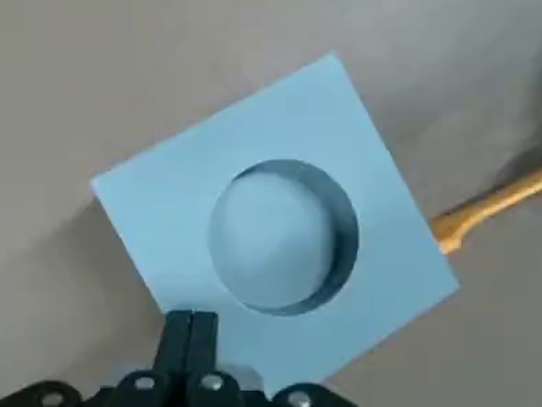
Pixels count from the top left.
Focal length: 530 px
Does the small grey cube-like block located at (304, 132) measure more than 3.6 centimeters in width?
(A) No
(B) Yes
B
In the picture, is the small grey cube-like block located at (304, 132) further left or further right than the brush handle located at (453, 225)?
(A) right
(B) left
B
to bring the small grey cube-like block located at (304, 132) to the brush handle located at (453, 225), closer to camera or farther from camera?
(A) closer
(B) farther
B
